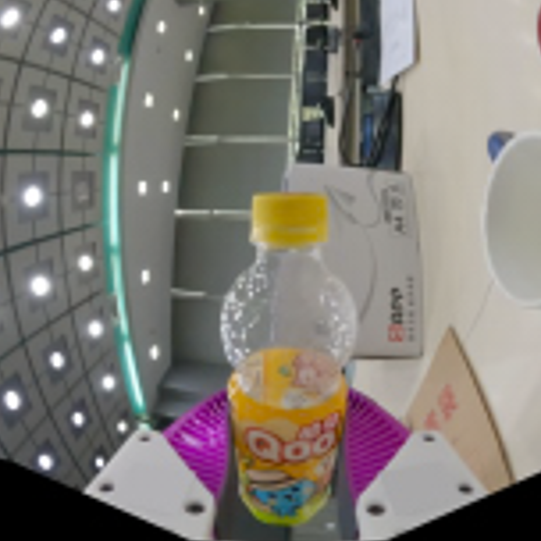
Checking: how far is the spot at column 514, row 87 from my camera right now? The depth is 0.186 metres.
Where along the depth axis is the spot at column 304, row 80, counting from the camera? Roughly 4.635 metres from the viewpoint.
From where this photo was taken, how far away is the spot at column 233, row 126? Around 5.142 metres.
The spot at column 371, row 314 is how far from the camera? 0.432 metres, roughly.
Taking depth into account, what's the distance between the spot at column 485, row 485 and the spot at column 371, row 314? It's about 0.293 metres.
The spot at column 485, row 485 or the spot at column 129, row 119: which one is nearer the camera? The spot at column 485, row 485 is nearer the lens.
